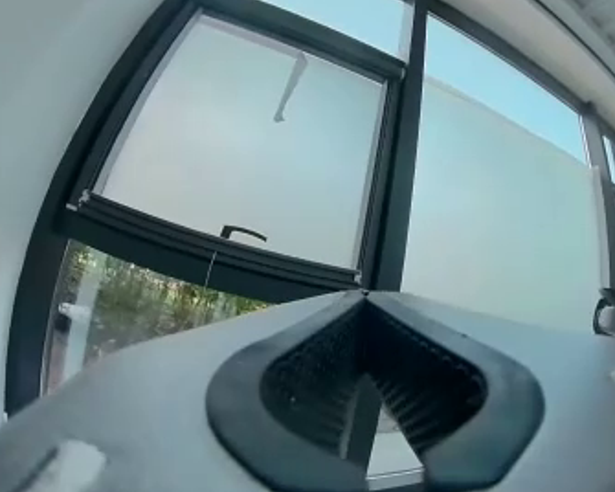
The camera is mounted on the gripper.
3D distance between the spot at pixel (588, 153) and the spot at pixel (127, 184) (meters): 2.514
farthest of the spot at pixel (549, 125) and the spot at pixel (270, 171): spot at pixel (549, 125)
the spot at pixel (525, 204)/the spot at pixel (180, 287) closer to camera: spot at pixel (180, 287)
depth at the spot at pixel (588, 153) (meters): 1.252
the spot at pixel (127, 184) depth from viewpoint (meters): 0.720
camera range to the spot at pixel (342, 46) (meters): 0.761
